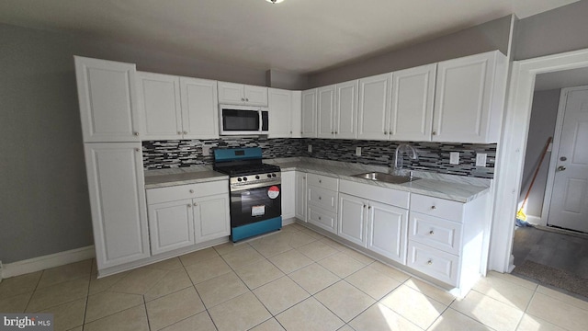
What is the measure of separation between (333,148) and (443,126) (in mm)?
1777

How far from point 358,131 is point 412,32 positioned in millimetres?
1163

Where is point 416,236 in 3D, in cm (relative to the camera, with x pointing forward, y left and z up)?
(228, -117, -68)

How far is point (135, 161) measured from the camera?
7.77ft

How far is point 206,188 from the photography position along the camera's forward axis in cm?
283

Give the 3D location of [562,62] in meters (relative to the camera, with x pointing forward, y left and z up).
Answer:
(1.97, -2.20, 0.85)

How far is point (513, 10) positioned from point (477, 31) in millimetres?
281

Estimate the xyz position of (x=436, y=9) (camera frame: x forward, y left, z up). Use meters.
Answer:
(1.97, -1.17, 1.28)

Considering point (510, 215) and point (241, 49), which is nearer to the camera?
point (510, 215)

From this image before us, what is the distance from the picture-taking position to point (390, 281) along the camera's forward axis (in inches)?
90.0

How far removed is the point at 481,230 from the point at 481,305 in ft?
2.19

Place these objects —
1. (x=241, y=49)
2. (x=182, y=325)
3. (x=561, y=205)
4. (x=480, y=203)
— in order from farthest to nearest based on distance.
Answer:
1. (x=561, y=205)
2. (x=241, y=49)
3. (x=480, y=203)
4. (x=182, y=325)

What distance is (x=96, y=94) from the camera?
2164mm

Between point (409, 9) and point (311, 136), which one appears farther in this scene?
point (311, 136)

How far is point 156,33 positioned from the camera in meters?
2.43

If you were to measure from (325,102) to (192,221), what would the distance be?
2342 mm

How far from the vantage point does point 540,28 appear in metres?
2.05

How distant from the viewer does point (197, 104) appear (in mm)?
2949

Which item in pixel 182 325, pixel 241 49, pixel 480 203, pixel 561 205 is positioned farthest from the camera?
pixel 561 205

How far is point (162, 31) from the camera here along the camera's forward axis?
2.38 metres

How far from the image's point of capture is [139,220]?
2.46 metres

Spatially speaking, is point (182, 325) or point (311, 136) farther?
point (311, 136)

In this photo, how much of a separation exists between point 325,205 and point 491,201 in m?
1.73
